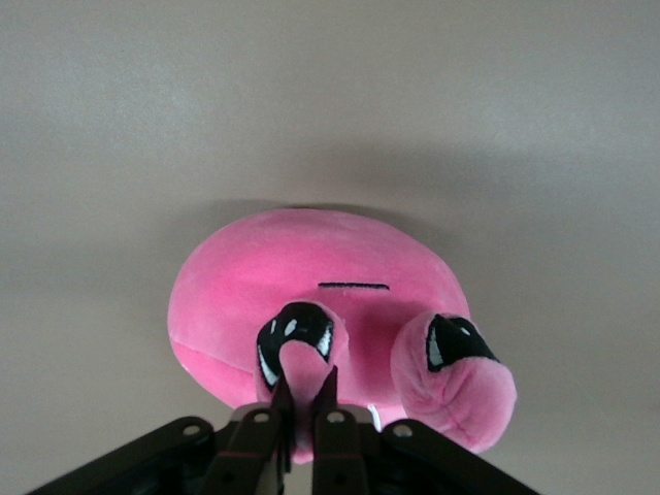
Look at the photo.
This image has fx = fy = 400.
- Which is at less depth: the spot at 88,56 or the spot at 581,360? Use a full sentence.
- Looking at the spot at 88,56 and the spot at 581,360, the camera sits closer to the spot at 88,56.
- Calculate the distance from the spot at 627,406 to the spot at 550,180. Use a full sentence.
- Taking depth into account, the spot at 627,406 and the spot at 550,180 are 25.0 centimeters apart.
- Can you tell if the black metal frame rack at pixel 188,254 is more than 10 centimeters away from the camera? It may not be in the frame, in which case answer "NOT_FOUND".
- NOT_FOUND
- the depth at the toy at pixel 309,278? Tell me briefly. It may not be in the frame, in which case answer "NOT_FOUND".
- The toy at pixel 309,278 sits 19.3 centimeters from the camera.
